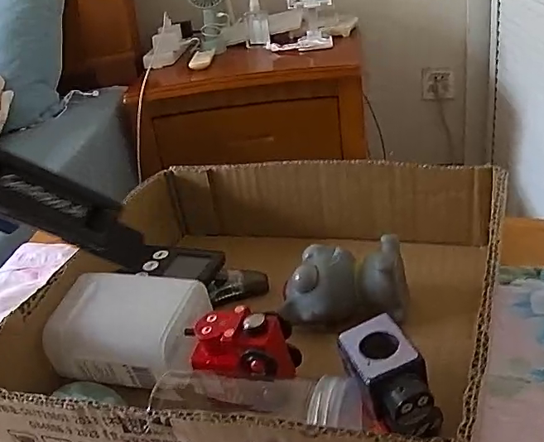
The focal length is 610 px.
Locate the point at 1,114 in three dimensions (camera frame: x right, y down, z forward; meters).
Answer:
(-0.546, -0.235, 1.152)

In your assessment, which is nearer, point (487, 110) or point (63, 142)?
point (63, 142)

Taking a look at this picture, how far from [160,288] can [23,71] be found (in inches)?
41.26

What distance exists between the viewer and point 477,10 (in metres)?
1.44

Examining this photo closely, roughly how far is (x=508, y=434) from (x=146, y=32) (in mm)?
1422

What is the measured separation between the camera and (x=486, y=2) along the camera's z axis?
55.44 inches

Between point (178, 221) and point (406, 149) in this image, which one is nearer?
point (178, 221)

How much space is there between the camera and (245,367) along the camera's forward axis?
0.29 m

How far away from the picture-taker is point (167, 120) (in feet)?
4.06

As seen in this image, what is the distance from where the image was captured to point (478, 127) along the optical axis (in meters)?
1.58

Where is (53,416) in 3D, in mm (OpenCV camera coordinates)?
(-101, 82, 257)

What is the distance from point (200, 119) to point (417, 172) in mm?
874

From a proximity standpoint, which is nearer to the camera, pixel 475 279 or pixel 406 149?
pixel 475 279

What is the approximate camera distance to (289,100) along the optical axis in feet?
3.95

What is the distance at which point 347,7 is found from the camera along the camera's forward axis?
1486mm

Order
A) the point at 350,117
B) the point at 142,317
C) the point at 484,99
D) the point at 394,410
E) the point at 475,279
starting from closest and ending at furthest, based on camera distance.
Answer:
the point at 394,410 < the point at 142,317 < the point at 475,279 < the point at 350,117 < the point at 484,99

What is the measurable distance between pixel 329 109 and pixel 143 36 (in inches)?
22.51

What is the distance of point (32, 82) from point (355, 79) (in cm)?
66.2

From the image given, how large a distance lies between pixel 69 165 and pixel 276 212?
0.68 meters

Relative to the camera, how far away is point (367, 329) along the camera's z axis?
0.27 meters

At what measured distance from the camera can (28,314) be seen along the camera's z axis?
0.34 m

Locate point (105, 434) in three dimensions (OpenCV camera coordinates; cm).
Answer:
(-7.5, 8.8, 25.0)

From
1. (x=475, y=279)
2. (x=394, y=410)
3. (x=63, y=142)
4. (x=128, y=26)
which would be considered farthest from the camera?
(x=128, y=26)
